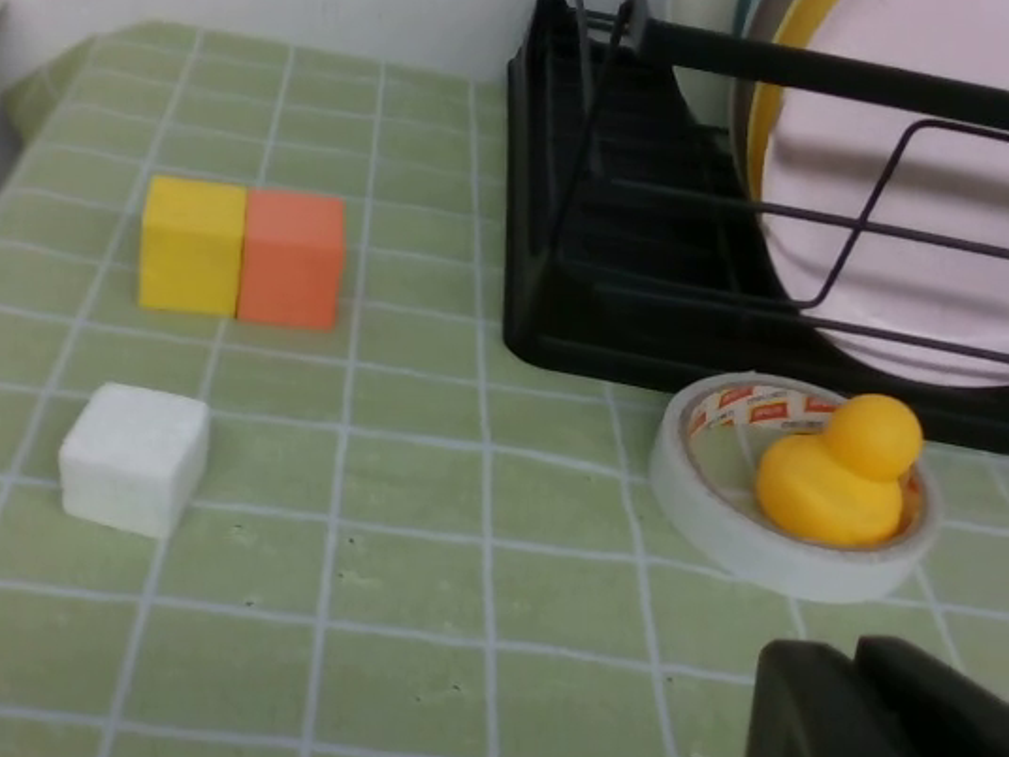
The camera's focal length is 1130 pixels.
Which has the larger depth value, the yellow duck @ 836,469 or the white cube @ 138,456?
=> the yellow duck
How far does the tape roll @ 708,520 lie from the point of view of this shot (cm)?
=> 33.0 cm
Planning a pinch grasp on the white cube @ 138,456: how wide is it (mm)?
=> 37 mm
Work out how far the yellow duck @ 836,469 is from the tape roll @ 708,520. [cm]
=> 4.3 cm
